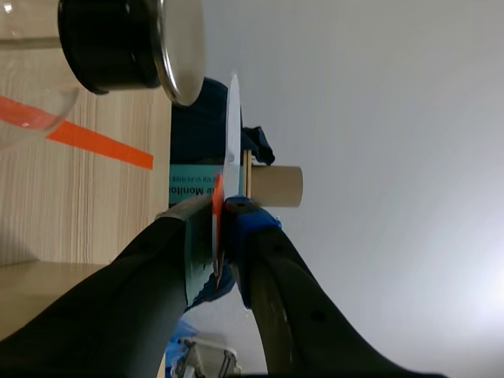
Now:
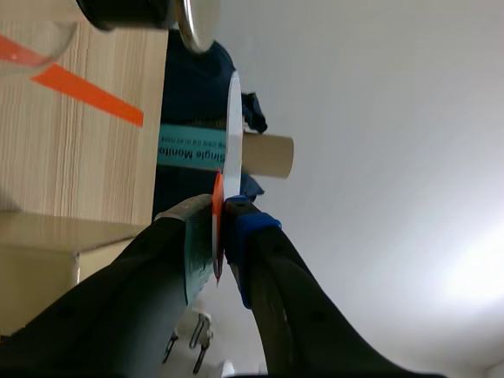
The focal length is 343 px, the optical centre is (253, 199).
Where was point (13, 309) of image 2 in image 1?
hidden
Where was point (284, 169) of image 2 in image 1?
[294, 197]
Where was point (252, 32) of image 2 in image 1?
[254, 69]
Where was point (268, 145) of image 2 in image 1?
[277, 175]
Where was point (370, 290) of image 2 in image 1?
[398, 314]
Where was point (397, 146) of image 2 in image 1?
[408, 165]
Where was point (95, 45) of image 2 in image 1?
[102, 100]
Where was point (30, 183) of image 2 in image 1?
[47, 233]
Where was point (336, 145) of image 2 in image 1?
[347, 169]
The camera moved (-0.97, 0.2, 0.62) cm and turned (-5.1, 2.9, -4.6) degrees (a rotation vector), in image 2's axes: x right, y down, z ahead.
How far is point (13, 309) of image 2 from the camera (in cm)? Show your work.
Same point in image 1: hidden, so can't triangulate
Estimated depth ~ 14.2 cm
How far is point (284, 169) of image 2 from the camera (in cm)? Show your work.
Same point in image 1: (294, 197)
Lens distortion: small
Without the rotation = (294, 197) rotated by (5.1, -2.9, 4.6) degrees = (278, 169)
Parallax in x = 278 - 284 = -6 px, too small to triangulate
Estimated depth ~ 63.1 cm
